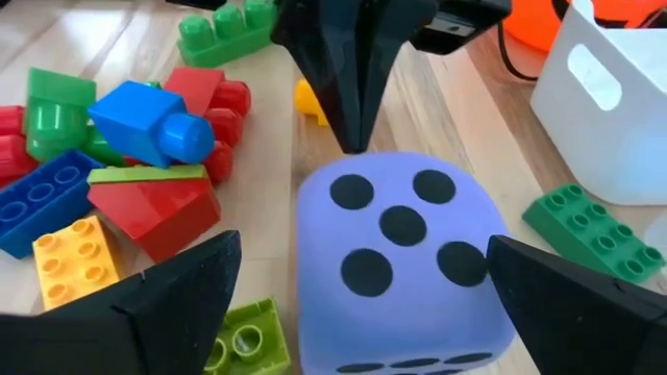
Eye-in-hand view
Compared with the left side of the image, does the right side show less or more of the green brick located at (594, 241)?

more

Going left to right through the image, is the green brick located at (594, 241) the first of the yellow brick located at (77, 270) and the green brick located at (594, 241) you would count?

no

After the purple die located at (401, 313) and the yellow brick located at (77, 270) trade places, the yellow brick located at (77, 270) ends up on which side of where it started in the image, right or left?

right

Compared with the yellow brick located at (77, 270), does the purple die located at (401, 313) need the focus ring turned more toward infinity?

no

